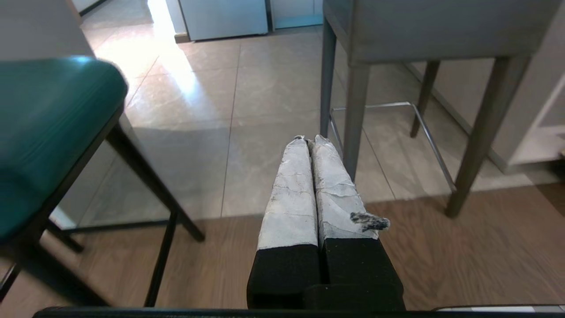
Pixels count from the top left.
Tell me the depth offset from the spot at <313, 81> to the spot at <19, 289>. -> -0.83 m
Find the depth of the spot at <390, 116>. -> 1.39 m
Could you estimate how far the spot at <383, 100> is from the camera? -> 1.51 m
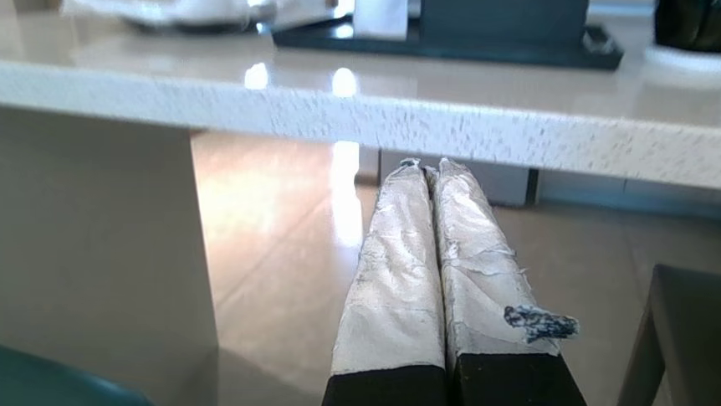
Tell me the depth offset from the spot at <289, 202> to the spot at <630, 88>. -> -1.88 m
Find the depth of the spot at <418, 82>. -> 0.44 m
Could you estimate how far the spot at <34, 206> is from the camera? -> 0.88 m
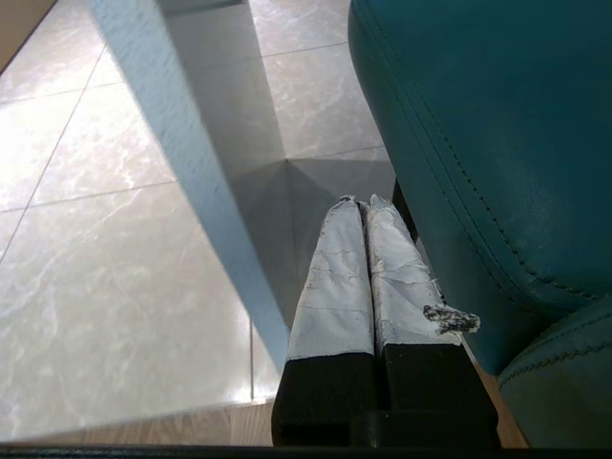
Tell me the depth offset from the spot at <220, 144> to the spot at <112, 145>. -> 0.96 m
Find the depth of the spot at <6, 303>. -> 0.96 m
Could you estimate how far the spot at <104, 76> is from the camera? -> 1.64 m
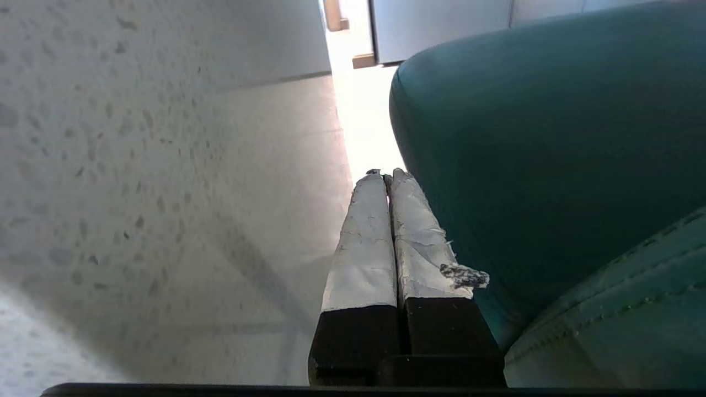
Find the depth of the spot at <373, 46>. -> 1.75 m
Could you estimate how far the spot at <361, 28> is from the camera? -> 1.73 m
